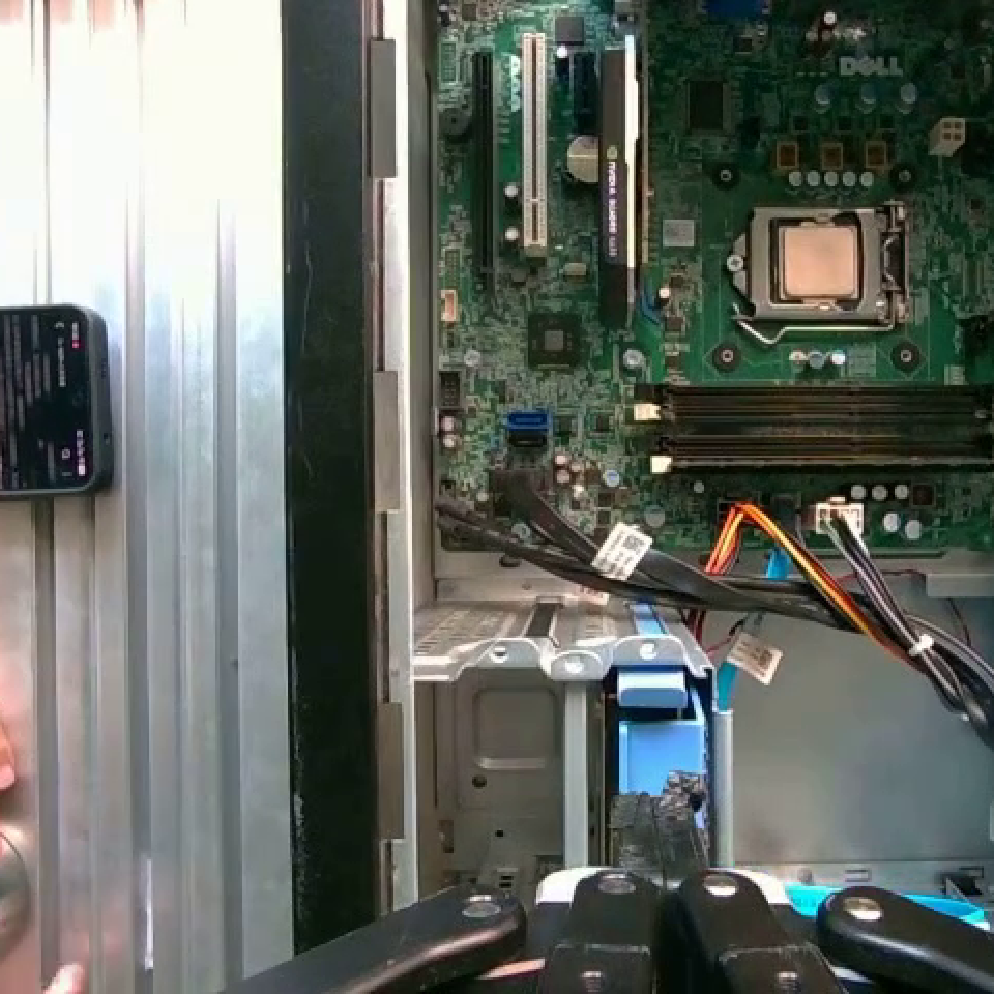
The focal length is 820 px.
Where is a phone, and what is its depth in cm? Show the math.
Location: (25, 371)
Endpoints: (19, 309), (27, 495)
Span in the image = √((27 − 19)² + (495 − 309)²) = 186 px
Actual span ≈ 7.8 cm
Distance from the camera = focal length × actual span / span in the image = 820 × 7.8 / 186 = 34.4 cm
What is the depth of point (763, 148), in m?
0.338
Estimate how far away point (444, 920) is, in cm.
10.1
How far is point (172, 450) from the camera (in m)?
0.351
